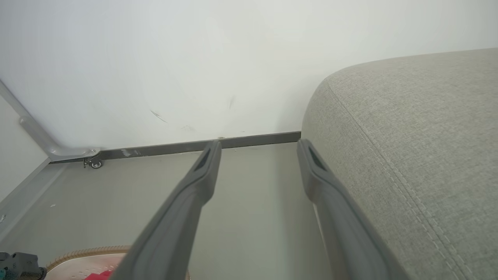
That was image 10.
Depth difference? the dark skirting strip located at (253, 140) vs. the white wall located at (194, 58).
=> The gap is 199 mm.
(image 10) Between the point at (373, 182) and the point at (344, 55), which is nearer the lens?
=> The point at (373, 182) is the nearer one.
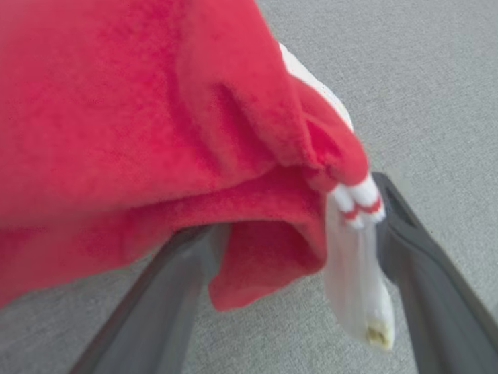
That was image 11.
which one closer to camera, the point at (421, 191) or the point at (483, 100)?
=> It's the point at (421, 191).
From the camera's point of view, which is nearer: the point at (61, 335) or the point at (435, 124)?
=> The point at (61, 335) is closer.
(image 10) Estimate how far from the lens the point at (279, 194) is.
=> 596 mm.
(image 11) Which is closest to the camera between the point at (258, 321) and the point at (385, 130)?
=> It's the point at (258, 321).
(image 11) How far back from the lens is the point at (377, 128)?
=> Roughly 215 mm.
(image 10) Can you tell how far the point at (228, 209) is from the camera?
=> Roughly 577 mm from the viewpoint.
